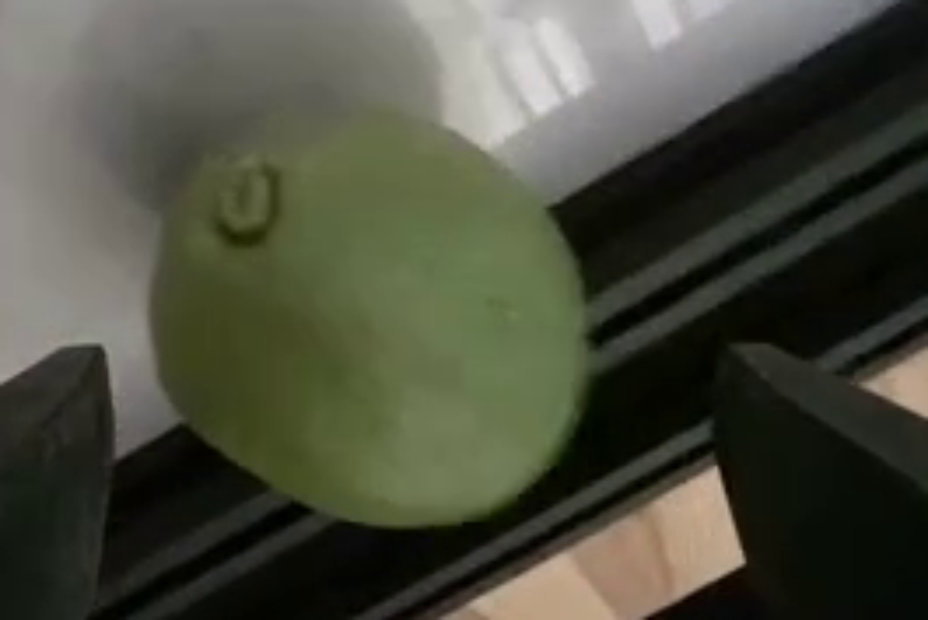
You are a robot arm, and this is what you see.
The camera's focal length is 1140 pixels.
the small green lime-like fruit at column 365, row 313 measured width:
51 millimetres
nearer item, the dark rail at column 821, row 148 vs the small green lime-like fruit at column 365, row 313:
The small green lime-like fruit
